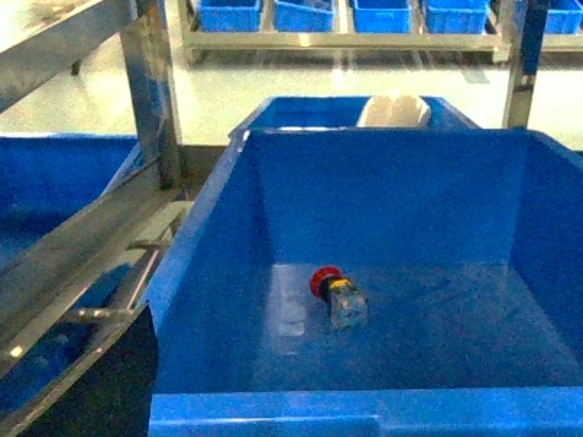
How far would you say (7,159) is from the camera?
1265 millimetres

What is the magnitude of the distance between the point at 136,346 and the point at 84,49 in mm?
809

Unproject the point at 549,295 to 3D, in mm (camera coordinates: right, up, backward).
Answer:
(272, -82, -595)

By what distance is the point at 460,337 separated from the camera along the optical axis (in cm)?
57.3

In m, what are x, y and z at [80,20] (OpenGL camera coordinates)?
(-0.286, 0.270, -0.818)

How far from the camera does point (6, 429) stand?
7.4 cm

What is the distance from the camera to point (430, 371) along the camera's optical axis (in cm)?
53.1

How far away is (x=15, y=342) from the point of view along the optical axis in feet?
2.06

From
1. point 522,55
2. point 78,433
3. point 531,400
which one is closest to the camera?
point 78,433

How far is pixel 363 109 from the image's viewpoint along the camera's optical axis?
106.8 cm

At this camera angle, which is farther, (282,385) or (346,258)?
(346,258)

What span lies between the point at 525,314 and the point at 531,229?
102 mm

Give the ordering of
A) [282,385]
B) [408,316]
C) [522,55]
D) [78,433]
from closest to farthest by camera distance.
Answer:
[78,433]
[282,385]
[408,316]
[522,55]

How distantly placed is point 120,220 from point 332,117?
418 millimetres

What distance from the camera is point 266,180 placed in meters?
0.69

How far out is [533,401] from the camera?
0.22m

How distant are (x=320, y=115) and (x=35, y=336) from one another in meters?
0.64

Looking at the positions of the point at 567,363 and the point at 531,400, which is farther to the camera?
the point at 567,363

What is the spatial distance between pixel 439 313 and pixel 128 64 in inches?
29.16

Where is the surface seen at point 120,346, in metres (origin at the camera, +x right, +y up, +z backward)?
(-0.026, -0.020, -0.092)

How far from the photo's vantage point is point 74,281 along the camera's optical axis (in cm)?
76.7

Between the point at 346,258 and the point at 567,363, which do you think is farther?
the point at 346,258

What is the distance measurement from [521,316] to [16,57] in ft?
2.04
